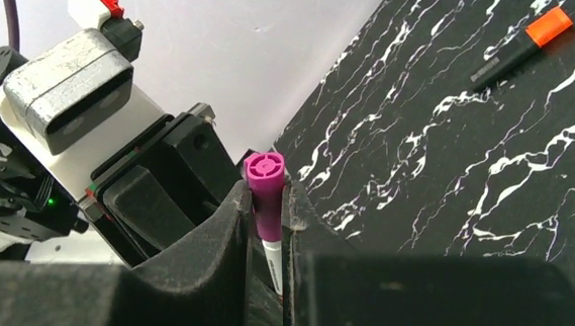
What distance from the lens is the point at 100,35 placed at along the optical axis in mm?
169

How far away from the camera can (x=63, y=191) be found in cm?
29.7

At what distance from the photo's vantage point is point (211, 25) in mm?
635

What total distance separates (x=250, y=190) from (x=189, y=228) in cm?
8.3

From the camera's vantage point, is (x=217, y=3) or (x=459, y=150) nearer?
(x=459, y=150)

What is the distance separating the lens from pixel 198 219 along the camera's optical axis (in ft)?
0.732

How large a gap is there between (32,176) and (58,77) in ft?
0.449

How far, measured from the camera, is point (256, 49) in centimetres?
67.2

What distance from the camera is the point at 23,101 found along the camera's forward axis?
6.07 inches

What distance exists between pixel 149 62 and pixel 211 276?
61.9 cm

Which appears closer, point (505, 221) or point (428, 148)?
point (505, 221)

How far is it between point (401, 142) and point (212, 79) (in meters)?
0.317

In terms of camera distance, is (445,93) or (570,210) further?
(445,93)

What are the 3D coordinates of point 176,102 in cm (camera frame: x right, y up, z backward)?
(-17.2, 9.3, -67.6)

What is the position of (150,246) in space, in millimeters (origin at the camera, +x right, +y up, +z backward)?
(-64, -39, -206)

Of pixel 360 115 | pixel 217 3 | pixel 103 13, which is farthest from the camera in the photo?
pixel 217 3

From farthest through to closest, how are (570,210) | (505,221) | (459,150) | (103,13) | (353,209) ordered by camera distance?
1. (353,209)
2. (459,150)
3. (505,221)
4. (570,210)
5. (103,13)

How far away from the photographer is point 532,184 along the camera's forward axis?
36.9 cm

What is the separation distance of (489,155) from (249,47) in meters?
0.396

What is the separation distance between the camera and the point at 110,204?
0.186 meters

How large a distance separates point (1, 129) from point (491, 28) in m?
0.469

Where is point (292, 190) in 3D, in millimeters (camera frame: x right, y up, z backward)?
(2, -8, -130)

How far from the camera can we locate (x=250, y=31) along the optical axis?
0.656 m
